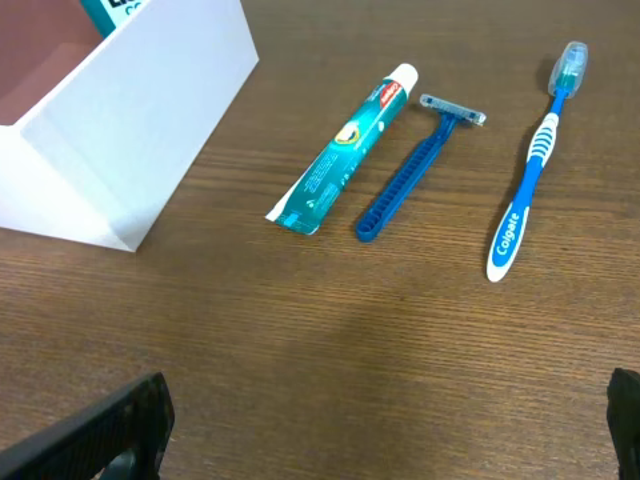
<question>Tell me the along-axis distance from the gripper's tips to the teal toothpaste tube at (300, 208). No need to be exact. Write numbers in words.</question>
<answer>sixteen centimetres</answer>
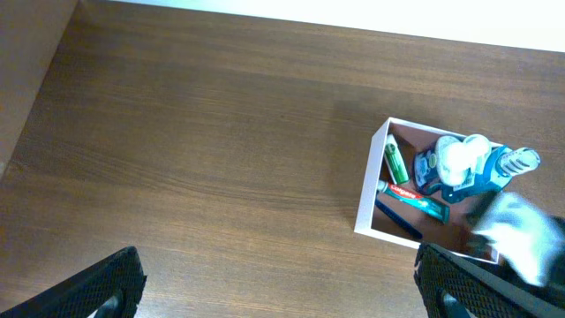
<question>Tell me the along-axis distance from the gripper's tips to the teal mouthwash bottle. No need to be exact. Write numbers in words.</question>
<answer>twenty-seven centimetres</answer>
